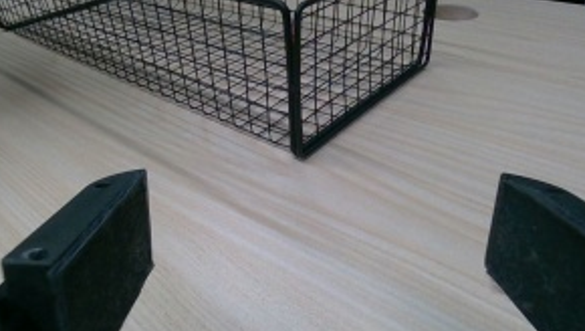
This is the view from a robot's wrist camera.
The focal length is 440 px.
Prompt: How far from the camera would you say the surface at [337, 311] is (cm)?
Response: ~15.3 centimetres.

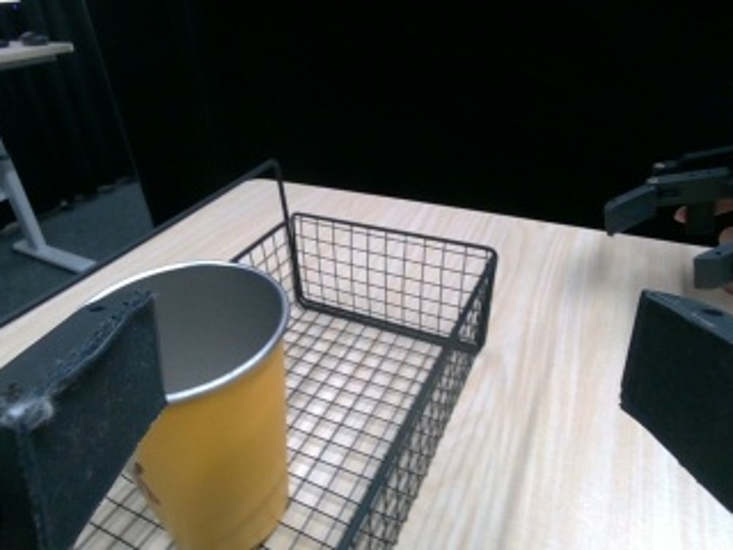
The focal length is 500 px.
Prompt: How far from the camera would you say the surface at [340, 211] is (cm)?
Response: ~53.8 centimetres.

